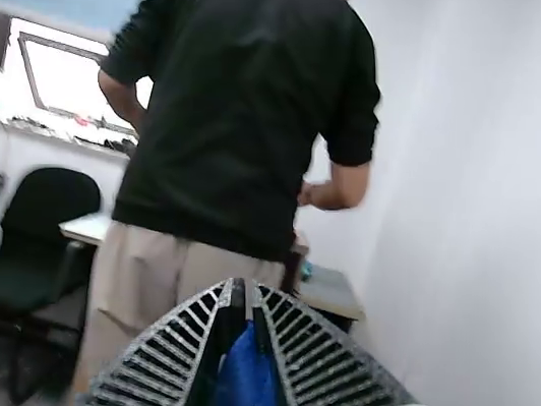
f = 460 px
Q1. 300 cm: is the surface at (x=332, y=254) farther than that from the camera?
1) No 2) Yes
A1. 1

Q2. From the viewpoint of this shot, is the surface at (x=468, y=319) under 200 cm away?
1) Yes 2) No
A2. 1

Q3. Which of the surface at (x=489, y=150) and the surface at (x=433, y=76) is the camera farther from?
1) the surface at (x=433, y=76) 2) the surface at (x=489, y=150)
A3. 1

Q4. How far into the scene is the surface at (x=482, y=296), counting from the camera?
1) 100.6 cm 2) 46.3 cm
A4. 1

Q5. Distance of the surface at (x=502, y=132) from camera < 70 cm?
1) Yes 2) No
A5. 2

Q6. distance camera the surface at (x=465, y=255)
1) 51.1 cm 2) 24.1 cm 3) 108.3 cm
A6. 3

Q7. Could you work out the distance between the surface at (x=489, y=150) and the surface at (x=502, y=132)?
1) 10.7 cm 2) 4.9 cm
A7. 2

